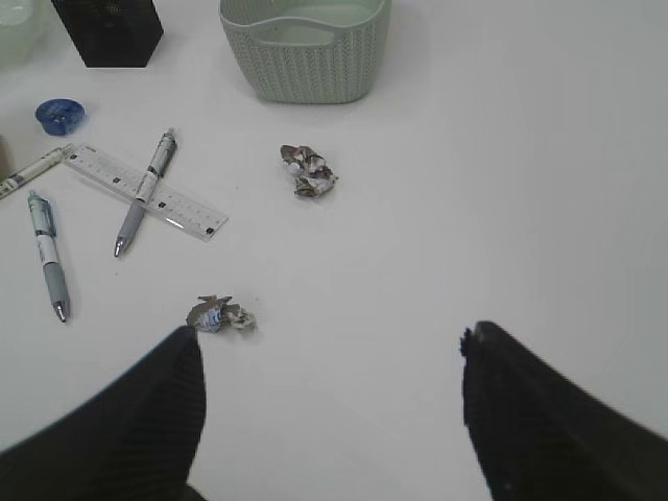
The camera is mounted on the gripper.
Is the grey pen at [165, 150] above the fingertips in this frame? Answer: Yes.
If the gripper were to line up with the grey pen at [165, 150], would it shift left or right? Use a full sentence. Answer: The side of the gripper that the grey pen at [165, 150] is on is the left.
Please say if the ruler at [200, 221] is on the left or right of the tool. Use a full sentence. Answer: The lateral correction needed for the ruler at [200, 221] is to the left.
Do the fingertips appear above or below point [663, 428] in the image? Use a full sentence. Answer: In the image, the fingertips are above point [663, 428].
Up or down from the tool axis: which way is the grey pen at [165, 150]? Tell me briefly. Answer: The gripper should go down.
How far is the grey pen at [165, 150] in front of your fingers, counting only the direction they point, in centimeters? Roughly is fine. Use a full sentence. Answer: In the pointing direction, the distance still to close between the jaws and the grey pen at [165, 150] is 37 centimeters.
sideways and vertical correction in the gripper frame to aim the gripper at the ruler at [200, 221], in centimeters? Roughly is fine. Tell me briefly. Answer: Go 10 centimeters left and 10 centimeters down.
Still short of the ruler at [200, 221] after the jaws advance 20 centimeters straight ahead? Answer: Yes.
